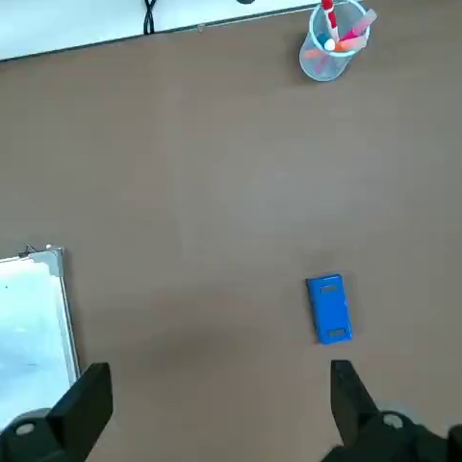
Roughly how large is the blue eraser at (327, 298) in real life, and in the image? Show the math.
Actual size ≈ 11.0 cm
Edge pixels: (323, 275), (335, 340)
Apparent size = √((335 − 323)² + (340 − 275)²) = 66 px
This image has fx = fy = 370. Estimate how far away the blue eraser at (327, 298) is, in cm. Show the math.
Distance = focal length × actual size ÷ apparent size = 370 × 11.0 ÷ 66 = 61.7 cm
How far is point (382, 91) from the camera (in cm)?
63.4
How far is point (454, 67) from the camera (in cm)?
63.6
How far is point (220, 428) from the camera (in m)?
0.63
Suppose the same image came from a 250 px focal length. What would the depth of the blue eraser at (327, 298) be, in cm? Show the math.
Distance = focal length × actual size ÷ apparent size = 250 × 11.0 ÷ 66 = 41.7 cm
